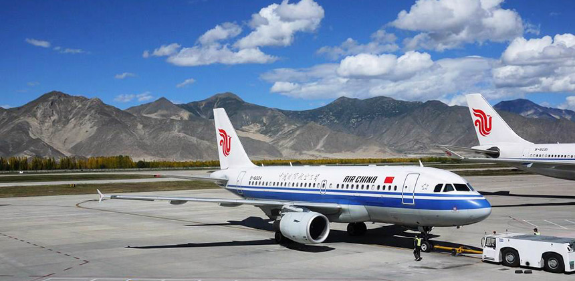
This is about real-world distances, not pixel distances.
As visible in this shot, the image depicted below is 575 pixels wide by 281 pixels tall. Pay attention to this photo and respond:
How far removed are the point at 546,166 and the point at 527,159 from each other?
11.1ft

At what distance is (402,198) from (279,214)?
6873 mm

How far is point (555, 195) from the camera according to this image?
5738cm

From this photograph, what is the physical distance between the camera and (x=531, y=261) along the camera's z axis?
20734 millimetres

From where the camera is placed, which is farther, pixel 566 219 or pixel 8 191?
pixel 8 191

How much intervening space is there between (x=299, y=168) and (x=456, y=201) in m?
11.4

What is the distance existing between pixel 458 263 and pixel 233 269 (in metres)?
9.50

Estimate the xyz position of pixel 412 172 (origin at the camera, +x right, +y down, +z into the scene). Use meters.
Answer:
(6.16, 1.60, 25.72)

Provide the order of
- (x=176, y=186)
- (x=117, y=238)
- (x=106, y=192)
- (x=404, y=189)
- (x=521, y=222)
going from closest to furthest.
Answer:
(x=404, y=189) → (x=117, y=238) → (x=521, y=222) → (x=106, y=192) → (x=176, y=186)

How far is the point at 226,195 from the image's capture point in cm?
6116

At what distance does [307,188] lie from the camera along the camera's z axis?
29828 mm

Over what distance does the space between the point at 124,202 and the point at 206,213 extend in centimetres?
1565

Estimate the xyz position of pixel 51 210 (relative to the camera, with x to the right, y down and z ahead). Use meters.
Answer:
(-20.61, 6.09, 45.38)

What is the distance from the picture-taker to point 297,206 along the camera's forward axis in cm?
2742

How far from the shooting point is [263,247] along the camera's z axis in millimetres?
26859

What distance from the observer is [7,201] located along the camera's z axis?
2159 inches

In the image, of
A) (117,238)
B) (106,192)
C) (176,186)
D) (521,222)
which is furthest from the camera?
(176,186)

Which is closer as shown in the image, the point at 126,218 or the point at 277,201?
the point at 277,201

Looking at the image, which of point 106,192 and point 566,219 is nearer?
point 566,219

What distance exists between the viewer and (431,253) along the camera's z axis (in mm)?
24406

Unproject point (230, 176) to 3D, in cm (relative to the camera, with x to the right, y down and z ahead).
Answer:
(-393, 246, 3581)

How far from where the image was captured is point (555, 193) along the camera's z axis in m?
60.1

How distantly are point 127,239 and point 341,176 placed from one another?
12.7 meters
